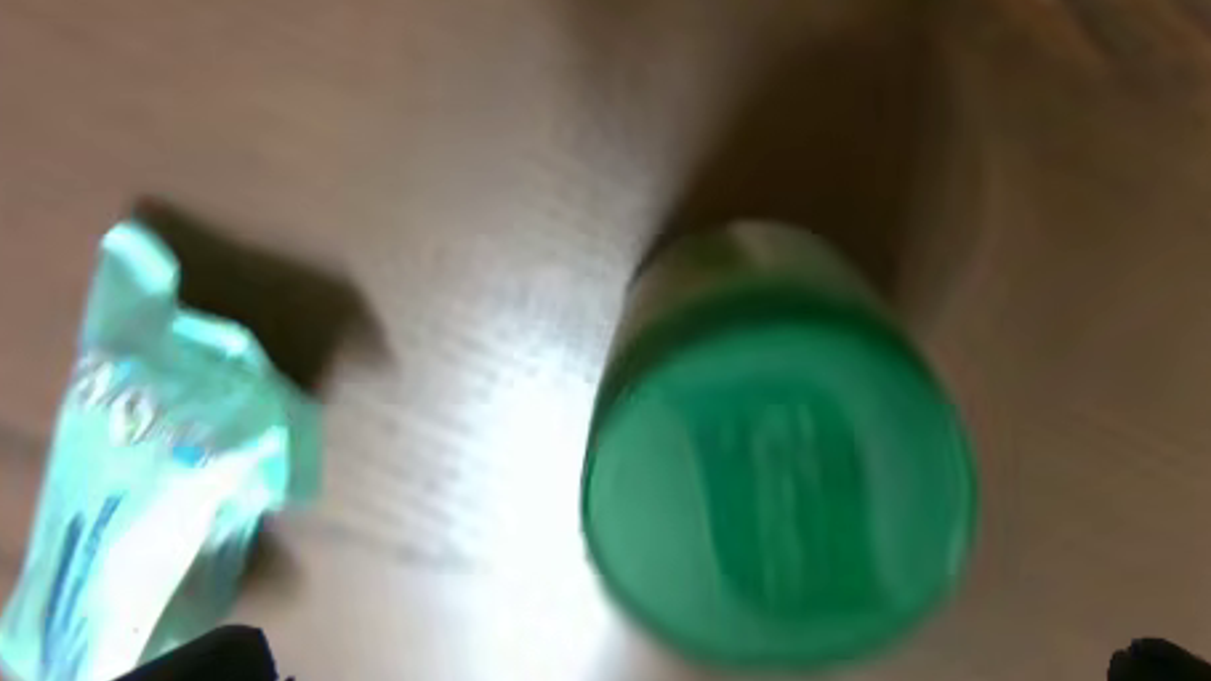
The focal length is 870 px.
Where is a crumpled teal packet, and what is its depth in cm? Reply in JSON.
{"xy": [137, 469], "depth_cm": 18.7}
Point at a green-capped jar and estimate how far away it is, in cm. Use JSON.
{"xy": [781, 485], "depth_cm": 14.3}
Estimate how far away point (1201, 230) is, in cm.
21.2
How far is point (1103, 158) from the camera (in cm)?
20.5
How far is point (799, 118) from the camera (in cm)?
20.1
